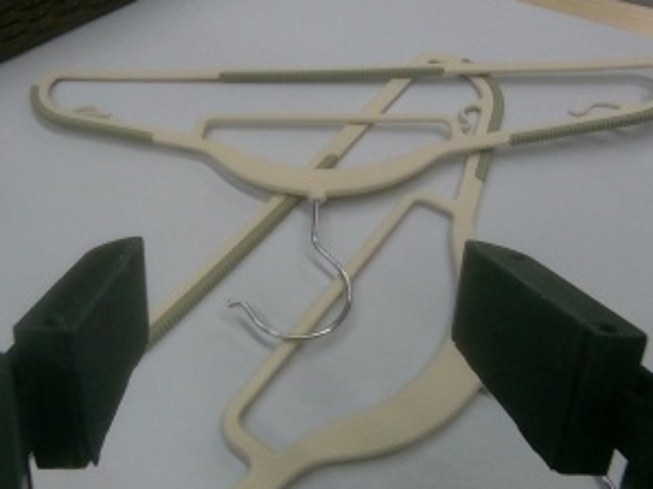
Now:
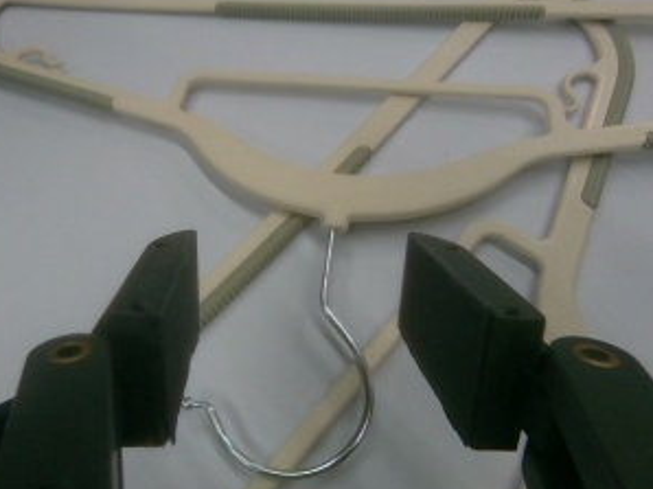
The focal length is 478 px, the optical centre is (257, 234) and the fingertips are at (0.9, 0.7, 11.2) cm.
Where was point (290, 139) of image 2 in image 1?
[281, 153]
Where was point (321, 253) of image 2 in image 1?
[309, 219]
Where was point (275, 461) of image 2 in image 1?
[291, 332]
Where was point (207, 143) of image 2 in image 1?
[223, 158]
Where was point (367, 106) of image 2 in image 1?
[332, 131]
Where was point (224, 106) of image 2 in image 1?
[233, 135]
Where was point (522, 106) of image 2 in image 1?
[435, 126]
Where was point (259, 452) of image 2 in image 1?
[279, 331]
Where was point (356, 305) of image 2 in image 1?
[336, 248]
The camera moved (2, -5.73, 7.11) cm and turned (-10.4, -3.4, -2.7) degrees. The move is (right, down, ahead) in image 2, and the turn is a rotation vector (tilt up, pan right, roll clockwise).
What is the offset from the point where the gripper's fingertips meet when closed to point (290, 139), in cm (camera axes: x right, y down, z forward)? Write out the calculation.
Same point in image 1: (281, 153)
Lens distortion: small
Corrected for the turn = (281, 153) rotated by (10.4, 3.4, 2.7) degrees = (318, 61)
Parallax in y = 61 - 139 = -78 px
Pixels from centre = 61 - 234 = -173 px
Depth = (focal length * move down - pixels from centre * move ahead) / parallax = (478 * (-5.73) - (-173) * 7.11) / (-78) = (-2738.94 - (-1230.03)) / (-78) = -1508.91 / (-78) = 19.3 cm
Right of the camera = (x - centre x) * depth / focal length = (290 - 257) * 19.3 / 478 = 1.3 cm
Down from the camera = (y - centre y) * depth / focal length = (139 - 234) * 19.3 / 478 = -3.8 cm
From the fingertips = (right, down, depth) - fingertips = (1.3, -3.8, 19.3) - (0.9, 0.7, 11.2) = (0.4, -4.5, 8.1) cm
Between the fingers? no
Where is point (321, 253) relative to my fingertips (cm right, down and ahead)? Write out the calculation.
Same point in image 1: (309, 219)
Lens distortion: small
Corrected for the turn = (309, 219) rotated by (10.4, 3.4, 2.7) degrees = (342, 133)
Parallax in y = 133 - 253 = -120 px
Pixels from centre = 133 - 234 = -101 px
Depth = (focal length * move down - pixels from centre * move ahead) / parallax = (478 * (-5.73) - (-101) * 7.11) / (-120) = (-2738.94 - (-718.11)) / (-120) = -2020.83 / (-120) = 16.8 cm
Right of the camera = (x - centre x) * depth / focal length = (321 - 257) * 16.8 / 478 = 2.2 cm
Down from the camera = (y - centre y) * depth / focal length = (253 - 234) * 16.8 / 478 = 0.7 cm
From the fingertips = (right, down, depth) - fingertips = (2.2, 0.7, 16.8) - (0.9, 0.7, 11.2) = (1.3, 0.0, 5.6) cm
Between the fingers? no
